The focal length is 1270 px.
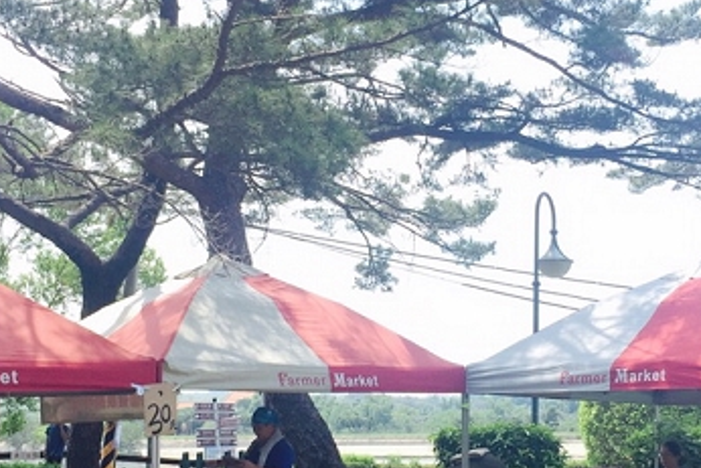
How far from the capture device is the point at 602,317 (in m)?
10.8

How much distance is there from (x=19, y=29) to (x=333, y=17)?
286 cm

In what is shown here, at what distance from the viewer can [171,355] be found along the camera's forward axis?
9.13 meters

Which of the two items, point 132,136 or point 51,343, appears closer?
point 51,343

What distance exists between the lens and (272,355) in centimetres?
969

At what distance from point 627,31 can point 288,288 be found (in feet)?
19.1

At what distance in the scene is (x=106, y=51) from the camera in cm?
1110

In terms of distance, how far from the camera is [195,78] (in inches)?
449

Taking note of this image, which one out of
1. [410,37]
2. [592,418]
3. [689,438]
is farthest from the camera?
[592,418]

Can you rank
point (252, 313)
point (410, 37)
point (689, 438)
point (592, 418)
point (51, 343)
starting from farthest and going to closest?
point (592, 418) > point (689, 438) > point (410, 37) > point (252, 313) > point (51, 343)

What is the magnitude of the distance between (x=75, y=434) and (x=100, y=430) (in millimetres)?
303

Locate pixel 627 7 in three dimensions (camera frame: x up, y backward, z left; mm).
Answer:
(2604, -14421, -3172)

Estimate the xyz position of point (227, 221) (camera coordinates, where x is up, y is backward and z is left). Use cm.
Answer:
(13, -1447, 138)

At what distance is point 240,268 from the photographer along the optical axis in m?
11.3

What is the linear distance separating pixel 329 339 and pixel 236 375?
136 centimetres

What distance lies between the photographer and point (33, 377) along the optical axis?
25.3 feet

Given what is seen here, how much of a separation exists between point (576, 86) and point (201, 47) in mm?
5089

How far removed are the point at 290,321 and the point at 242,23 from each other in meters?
2.82

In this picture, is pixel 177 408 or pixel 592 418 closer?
pixel 177 408

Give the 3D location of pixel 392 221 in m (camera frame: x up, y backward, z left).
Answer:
(0.16, -16.53, -0.55)

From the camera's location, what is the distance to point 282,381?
9.56 meters

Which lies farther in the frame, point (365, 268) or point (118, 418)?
point (365, 268)

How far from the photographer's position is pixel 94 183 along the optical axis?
13.4 metres
